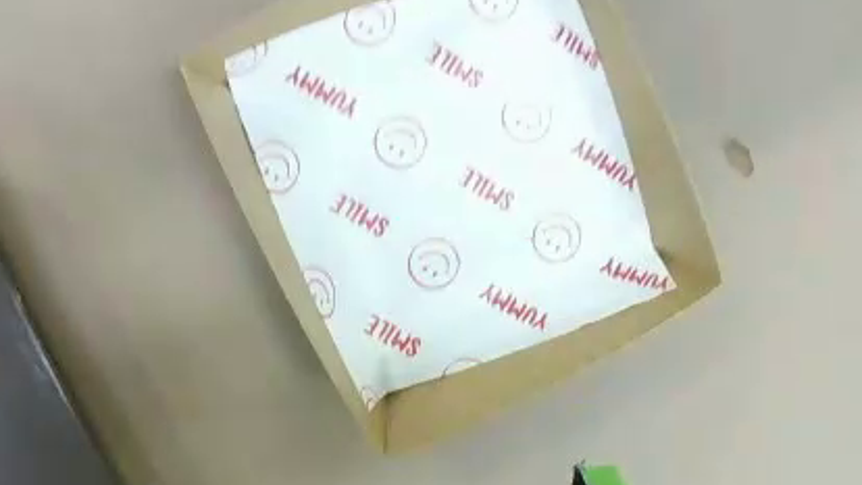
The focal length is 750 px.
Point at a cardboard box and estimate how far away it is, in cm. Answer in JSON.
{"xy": [429, 411], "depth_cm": 25.2}
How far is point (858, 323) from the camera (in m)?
0.273
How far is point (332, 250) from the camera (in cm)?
25.7
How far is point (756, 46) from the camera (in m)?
0.255
